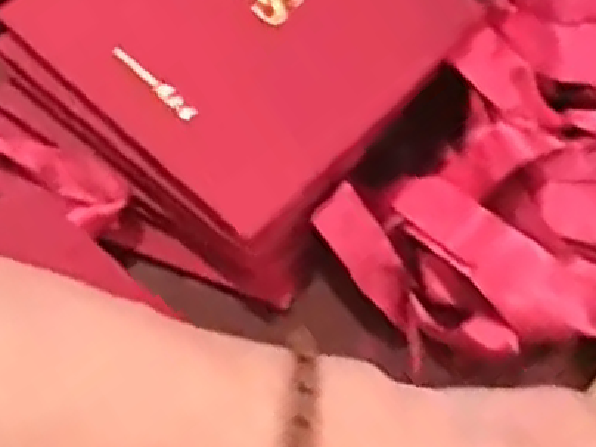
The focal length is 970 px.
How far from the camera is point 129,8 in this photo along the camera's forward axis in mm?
386

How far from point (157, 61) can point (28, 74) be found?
0.05m

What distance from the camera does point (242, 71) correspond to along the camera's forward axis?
0.38 meters

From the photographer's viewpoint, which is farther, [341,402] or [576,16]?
[576,16]

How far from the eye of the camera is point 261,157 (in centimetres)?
36.5

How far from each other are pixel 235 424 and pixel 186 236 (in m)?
0.11

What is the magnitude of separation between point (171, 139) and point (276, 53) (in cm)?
5.5

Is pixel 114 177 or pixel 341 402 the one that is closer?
pixel 341 402

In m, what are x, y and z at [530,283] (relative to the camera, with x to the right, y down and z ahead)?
(0.083, 0.022, 0.355)

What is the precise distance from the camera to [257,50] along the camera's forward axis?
384 millimetres

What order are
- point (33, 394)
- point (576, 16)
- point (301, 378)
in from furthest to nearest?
1. point (576, 16)
2. point (301, 378)
3. point (33, 394)

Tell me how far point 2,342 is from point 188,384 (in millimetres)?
54

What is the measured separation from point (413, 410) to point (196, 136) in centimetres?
13.7

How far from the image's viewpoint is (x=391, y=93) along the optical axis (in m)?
0.37

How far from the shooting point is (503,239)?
1.175ft

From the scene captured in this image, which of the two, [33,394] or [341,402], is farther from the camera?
[341,402]

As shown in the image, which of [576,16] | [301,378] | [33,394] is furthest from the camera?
[576,16]

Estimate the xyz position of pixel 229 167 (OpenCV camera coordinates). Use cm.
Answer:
(-2.6, -2.1, 36.4)

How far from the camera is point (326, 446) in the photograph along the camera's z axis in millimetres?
290

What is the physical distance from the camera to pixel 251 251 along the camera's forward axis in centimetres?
35.9

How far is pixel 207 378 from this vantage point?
272mm

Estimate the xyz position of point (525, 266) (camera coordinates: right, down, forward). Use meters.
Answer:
(0.081, 0.015, 0.355)

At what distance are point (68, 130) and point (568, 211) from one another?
0.19 metres
